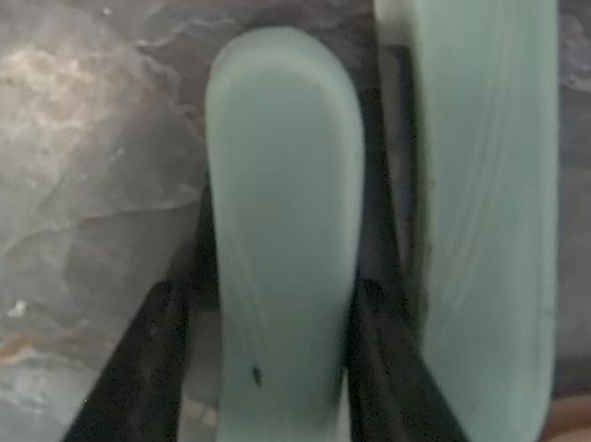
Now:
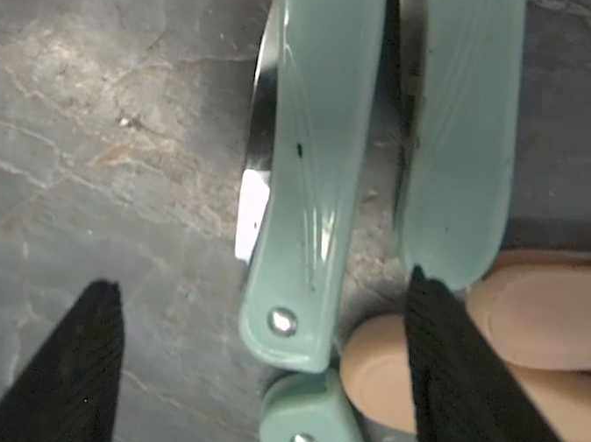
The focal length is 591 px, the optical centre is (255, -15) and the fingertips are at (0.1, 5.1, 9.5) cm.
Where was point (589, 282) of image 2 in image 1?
out of view
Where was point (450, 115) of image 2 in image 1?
[468, 265]
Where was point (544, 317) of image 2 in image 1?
out of view
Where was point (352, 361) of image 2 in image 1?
out of view
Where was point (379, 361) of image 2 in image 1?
out of view
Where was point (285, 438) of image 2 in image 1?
out of view
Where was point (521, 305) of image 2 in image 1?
out of view
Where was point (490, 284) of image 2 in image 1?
out of view
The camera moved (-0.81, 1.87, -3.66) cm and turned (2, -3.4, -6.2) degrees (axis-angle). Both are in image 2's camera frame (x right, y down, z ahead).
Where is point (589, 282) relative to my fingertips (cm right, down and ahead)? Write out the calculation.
In image 1: out of view, so can't triangulate
Depth ≈ 12.2 cm
Right of the camera ≈ 6.9 cm
Down from the camera ≈ 5.8 cm
From the fingertips = (right, down, depth) - fingertips = (6.9, 5.8, 12.2) - (0.1, 5.1, 9.5) = (6.8, 0.7, 2.7) cm
Between the fingers? no
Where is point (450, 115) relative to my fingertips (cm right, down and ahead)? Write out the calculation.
In image 1: (468, 265)
Lens distortion: small
With the camera's turn undone = (468, 265) rotated by (-2, 3.4, 6.2) degrees = (479, 322)
Disparity in y = 322 - 115 = 207 px
Pixels from centre = 322 - (-15) = 337 px
Depth = (focal length · move down - pixels from centre · move ahead) / disparity = (591 · 1.87 - 337 · (-3.66)) / 207 = (1105.17 - (-1233.42)) / 207 = 2338.59 / 207 = 11.3 cm
Right of the camera ≈ 3.7 cm
Down from the camera ≈ 2.3 cm
From the fingertips = (right, down, depth) - fingertips = (3.7, 2.3, 11.3) - (0.1, 5.1, 9.5) = (3.6, -2.8, 1.8) cm
Between the fingers? no
